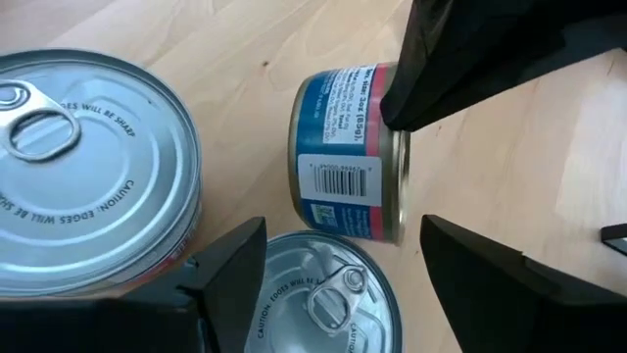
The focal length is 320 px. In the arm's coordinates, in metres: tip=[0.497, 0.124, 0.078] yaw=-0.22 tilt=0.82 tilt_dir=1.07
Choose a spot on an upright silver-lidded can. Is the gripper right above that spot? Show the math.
Upright silver-lidded can: at (323, 293)
Spot straight below the gripper: (307, 254)
Gap right in the image ~ 0.008 m
Gap up in the image ~ -0.018 m
Image right, in the arm's axes = (cos(yaw), sin(yaw)) = (cos(-0.22), sin(-0.22)) = (0.976, -0.218)
Image up, in the arm's axes = (-sin(yaw), cos(yaw)) = (0.218, 0.976)
Move = gap right * image right + gap up * image up = 0.008 * (0.976, -0.218) + (-0.018) * (0.218, 0.976) = (0.004, -0.019) m
Goal = tip + move = (0.497, 0.124) + (0.004, -0.019) = (0.501, 0.105) m
Length of the move = sqrt(0.004**2 + (-0.019)**2) = 0.019 m
Lined up (within 0.02 m)? 0.019 < 0.02, so yes
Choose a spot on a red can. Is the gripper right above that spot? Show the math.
Red can: at (88, 168)
Spot straight below the gripper: (307, 254)
Gap right in the image ~ -0.086 m
Gap up in the image ~ 0.019 m
Image right, in the arm's axes = (cos(yaw), sin(yaw)) = (cos(-0.22), sin(-0.22)) = (0.976, -0.218)
Image up, in the arm's axes = (-sin(yaw), cos(yaw)) = (0.218, 0.976)
Move = gap right * image right + gap up * image up = -0.086 * (0.976, -0.218) + 0.019 * (0.218, 0.976) = (-0.080, 0.037) m
Goal = tip + move = (0.497, 0.124) + (-0.080, 0.037) = (0.417, 0.161) m
Length of the move = sqrt((-0.080)**2 + 0.037**2) = 0.088 m
Lined up (within 0.02 m)? 0.088 >= 0.02, so no
